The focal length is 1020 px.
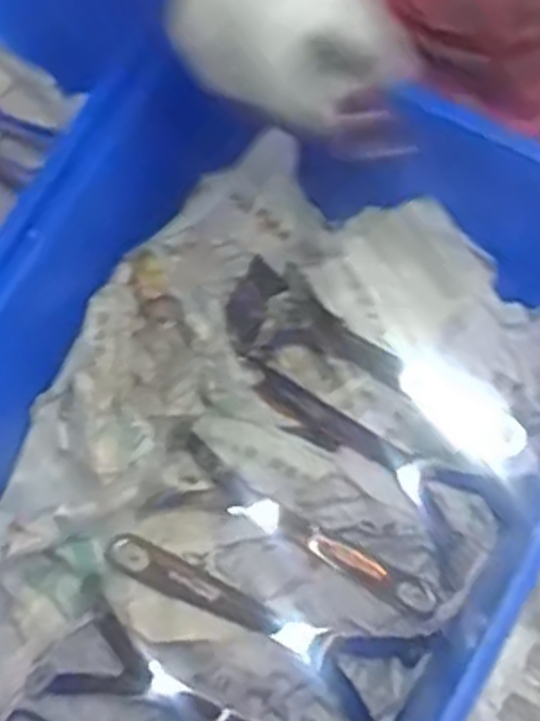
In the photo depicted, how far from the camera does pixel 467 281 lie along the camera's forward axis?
28.86 inches

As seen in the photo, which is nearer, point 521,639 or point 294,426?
point 521,639

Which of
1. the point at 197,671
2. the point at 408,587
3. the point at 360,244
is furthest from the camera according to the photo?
the point at 360,244

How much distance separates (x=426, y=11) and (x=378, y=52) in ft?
0.745

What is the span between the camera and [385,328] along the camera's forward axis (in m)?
0.733

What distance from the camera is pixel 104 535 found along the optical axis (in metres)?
0.678

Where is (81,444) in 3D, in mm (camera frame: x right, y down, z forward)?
(-127, 57, 684)

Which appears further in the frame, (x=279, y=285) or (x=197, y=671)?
(x=279, y=285)

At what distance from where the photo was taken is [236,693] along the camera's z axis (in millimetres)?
625

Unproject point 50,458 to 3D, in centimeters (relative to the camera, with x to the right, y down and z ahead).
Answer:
(-15.4, 7.0, 71.4)

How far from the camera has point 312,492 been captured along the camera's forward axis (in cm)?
67.8

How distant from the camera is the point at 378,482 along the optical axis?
0.687m

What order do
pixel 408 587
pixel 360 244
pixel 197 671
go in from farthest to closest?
pixel 360 244 > pixel 408 587 > pixel 197 671

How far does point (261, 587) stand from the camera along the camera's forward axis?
0.665 m

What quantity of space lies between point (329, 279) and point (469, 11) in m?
0.200

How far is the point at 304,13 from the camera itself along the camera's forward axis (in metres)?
0.482

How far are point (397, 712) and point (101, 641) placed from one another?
0.662ft

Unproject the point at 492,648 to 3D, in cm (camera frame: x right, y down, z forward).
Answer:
(11.9, 15.4, 53.6)

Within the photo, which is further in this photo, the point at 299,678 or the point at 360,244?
the point at 360,244

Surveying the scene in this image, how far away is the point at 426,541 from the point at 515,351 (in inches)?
6.00

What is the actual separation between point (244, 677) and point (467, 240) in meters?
0.338

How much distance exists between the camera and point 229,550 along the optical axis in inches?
26.47

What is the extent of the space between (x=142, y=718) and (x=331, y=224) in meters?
0.371
